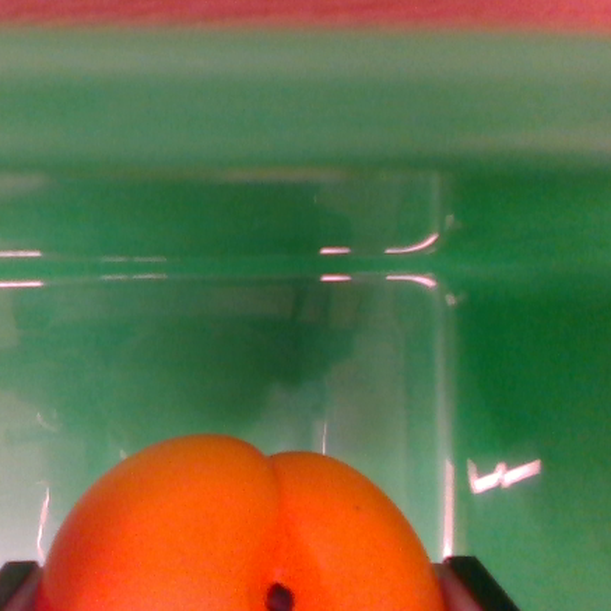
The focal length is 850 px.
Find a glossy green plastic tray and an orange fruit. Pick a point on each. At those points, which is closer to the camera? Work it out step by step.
Glossy green plastic tray: pixel (389, 253), depth ≈ 20.6 cm
Orange fruit: pixel (206, 523), depth ≈ 12.0 cm
Depths: 12.0 < 20.6
Closer: orange fruit
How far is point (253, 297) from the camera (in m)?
0.205
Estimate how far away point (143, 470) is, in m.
0.129
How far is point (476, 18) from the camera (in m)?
0.206
